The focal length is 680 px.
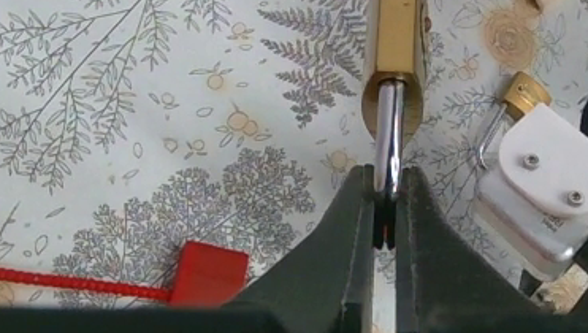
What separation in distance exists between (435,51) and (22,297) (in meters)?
0.259

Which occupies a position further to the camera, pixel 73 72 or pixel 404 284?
pixel 73 72

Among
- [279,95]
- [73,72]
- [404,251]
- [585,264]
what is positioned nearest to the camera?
[404,251]

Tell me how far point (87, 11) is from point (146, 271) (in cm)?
13.3

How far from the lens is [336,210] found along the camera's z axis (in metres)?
0.116

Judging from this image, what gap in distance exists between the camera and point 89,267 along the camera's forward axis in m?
0.336

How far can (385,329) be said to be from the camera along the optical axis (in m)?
0.088

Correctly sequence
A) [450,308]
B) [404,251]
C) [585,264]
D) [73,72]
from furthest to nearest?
1. [73,72]
2. [585,264]
3. [404,251]
4. [450,308]

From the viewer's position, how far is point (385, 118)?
12.4 centimetres

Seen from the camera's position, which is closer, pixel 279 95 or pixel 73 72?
pixel 73 72

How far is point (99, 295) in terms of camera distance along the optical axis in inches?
13.11

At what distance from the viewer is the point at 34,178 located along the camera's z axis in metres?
0.335

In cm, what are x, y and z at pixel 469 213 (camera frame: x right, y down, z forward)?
(10.6, 2.8, 40.4)

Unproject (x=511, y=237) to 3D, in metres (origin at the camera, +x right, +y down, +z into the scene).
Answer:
(0.075, 0.025, 0.231)

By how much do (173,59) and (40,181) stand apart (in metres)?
0.087

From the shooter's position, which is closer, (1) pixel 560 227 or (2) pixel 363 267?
(2) pixel 363 267

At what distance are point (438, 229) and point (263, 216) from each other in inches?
10.39

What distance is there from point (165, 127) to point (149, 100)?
16mm

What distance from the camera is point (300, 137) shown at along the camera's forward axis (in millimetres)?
380

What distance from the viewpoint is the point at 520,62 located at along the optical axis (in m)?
0.439

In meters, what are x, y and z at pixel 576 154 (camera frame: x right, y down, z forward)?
(0.098, -0.004, 0.226)

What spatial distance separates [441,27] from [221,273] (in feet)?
0.679

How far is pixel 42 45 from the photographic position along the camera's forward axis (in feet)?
1.137
